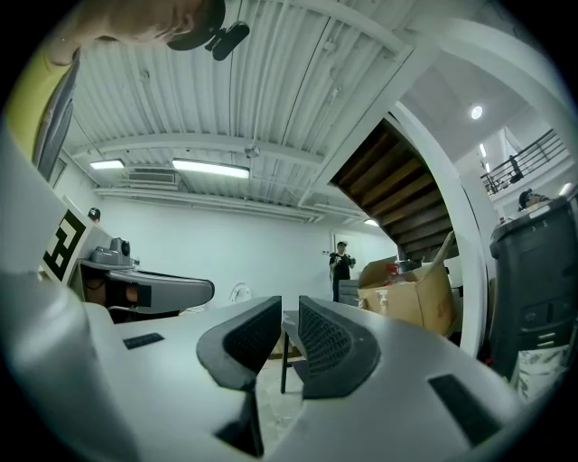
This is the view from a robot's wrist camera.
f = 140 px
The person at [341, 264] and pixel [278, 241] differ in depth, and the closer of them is the person at [341, 264].
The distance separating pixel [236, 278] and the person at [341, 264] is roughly 2.1 m.
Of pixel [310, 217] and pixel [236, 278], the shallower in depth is pixel [236, 278].
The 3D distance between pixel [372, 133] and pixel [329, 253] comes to 2.6 m.
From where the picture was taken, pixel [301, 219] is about 3.3 m away.
